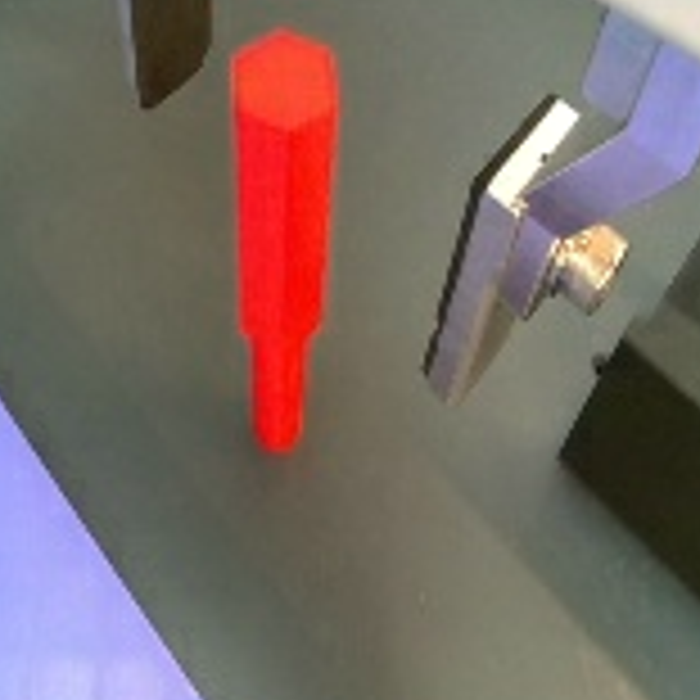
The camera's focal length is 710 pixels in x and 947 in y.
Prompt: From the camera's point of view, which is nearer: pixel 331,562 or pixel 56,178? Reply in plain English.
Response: Of pixel 331,562 and pixel 56,178, the camera is closer to pixel 331,562.

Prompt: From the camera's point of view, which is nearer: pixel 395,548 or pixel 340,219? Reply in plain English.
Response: Of pixel 395,548 and pixel 340,219, the camera is closer to pixel 395,548.

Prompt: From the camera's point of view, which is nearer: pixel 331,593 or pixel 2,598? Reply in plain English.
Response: Of pixel 331,593 and pixel 2,598, the camera is closer to pixel 2,598.

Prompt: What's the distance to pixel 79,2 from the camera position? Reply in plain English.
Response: The distance from the camera to pixel 79,2 is 29.5 centimeters.

